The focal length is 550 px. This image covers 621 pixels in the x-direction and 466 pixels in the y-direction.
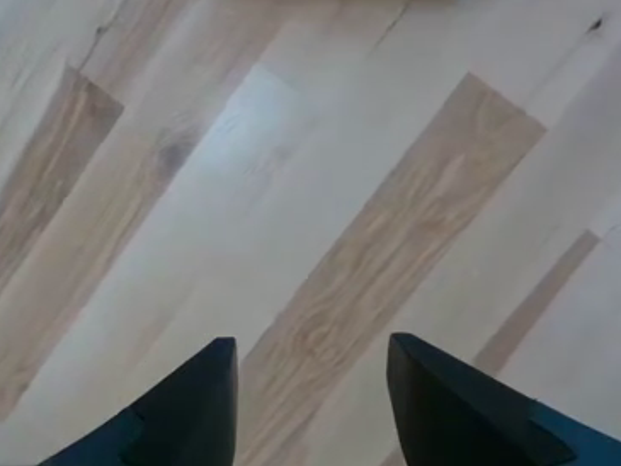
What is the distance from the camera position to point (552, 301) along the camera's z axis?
278 mm

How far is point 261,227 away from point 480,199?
10.9 centimetres

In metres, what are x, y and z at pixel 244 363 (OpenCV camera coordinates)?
(-0.036, 0.070, 0.289)

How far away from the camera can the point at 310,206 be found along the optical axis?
28.3cm

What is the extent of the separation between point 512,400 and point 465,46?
233mm

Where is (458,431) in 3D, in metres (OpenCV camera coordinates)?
(0.020, 0.027, 0.076)

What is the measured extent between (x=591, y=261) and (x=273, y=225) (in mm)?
155

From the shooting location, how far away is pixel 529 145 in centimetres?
27.6

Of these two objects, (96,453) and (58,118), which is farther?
(58,118)

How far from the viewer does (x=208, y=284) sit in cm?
28.9

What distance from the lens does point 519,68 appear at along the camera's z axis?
0.275 meters

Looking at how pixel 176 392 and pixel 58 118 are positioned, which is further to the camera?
pixel 58 118

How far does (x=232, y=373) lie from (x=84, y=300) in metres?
0.232

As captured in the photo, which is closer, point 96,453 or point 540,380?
point 96,453

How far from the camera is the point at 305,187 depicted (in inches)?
11.16

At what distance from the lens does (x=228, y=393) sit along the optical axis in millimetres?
89

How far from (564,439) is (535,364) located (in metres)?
0.232

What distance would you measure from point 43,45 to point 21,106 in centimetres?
3.5

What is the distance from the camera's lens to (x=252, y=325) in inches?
11.33

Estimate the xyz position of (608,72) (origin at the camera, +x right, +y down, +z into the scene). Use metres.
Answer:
(0.137, -0.074, 0.272)

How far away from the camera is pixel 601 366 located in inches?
10.91
